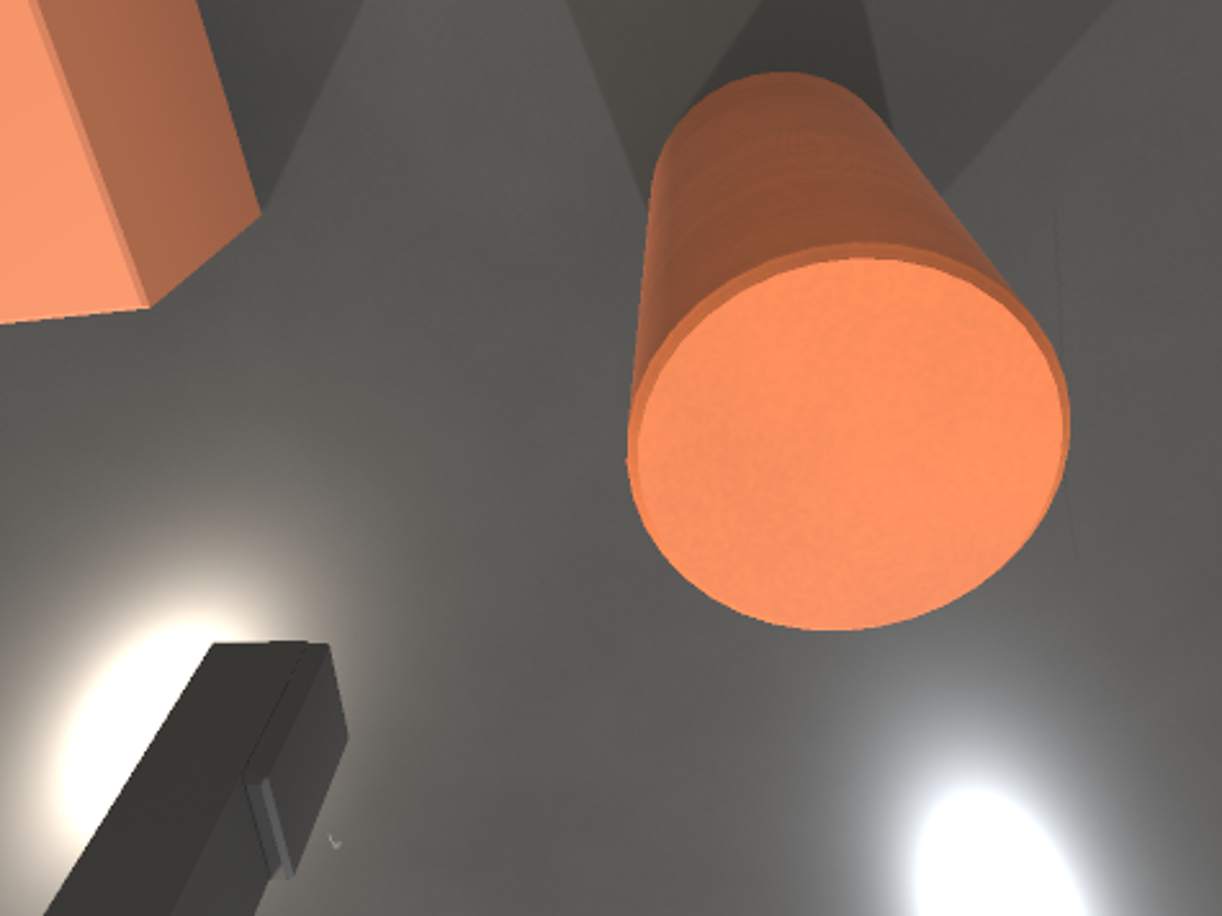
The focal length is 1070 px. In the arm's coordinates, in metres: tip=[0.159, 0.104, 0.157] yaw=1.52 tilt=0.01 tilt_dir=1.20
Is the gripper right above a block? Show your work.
Block: pixel (42, 96)
Where the gripper would land: (752, 351)
Error right in the image ~ -0.084 m
Error up in the image ~ 0.051 m
Image right, in the arm's axes = (cos(yaw), sin(yaw)) = (cos(1.52), sin(1.52)) = (0.051, 0.999)
Image up, in the arm's axes = (-sin(yaw), cos(yaw)) = (-0.999, 0.051)
Move = error right * image right + error up * image up = -0.084 * (0.051, 0.999) + 0.051 * (-0.999, 0.051) = (-0.055, -0.081) m
Target = tip + move = (0.159, 0.104) + (-0.055, -0.081) = (0.104, 0.023) m
Distance to move = sqrt((-0.055)**2 + (-0.081)**2) = 0.098 m
Lined up (within 0.02 m)? 0.098 >= 0.02, so no
